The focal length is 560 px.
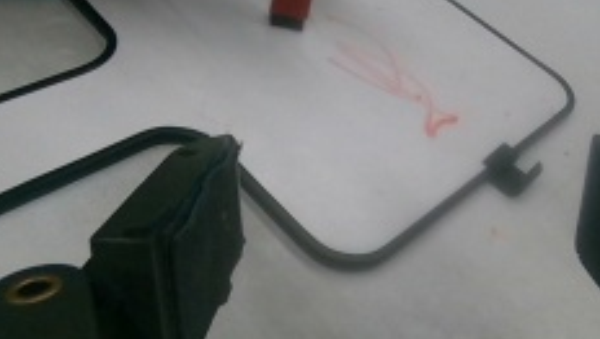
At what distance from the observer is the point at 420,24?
0.266m

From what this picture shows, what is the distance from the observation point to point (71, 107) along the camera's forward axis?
0.200 meters

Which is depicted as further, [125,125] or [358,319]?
[125,125]

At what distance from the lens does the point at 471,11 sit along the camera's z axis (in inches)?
11.40

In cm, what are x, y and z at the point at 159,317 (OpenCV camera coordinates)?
(-1.7, 1.8, 7.3)

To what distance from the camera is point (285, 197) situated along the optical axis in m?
0.188

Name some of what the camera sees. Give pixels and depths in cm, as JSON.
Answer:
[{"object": "small black clip", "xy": [513, 169], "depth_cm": 21.1}, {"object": "red scribble", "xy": [396, 81], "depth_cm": 23.5}]

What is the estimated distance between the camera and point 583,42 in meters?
0.289

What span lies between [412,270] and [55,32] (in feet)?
0.535

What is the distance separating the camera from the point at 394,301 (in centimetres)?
17.3

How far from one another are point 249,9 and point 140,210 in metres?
0.190

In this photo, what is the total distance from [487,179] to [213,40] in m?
0.123

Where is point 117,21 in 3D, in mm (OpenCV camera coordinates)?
(-72, -59, 233)

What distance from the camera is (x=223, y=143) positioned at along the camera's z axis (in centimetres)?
10.0

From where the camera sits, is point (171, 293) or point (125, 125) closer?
point (171, 293)

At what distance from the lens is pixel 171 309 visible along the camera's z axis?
76mm

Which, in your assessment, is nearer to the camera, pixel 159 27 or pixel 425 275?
pixel 425 275

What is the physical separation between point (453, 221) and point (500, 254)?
0.020 meters
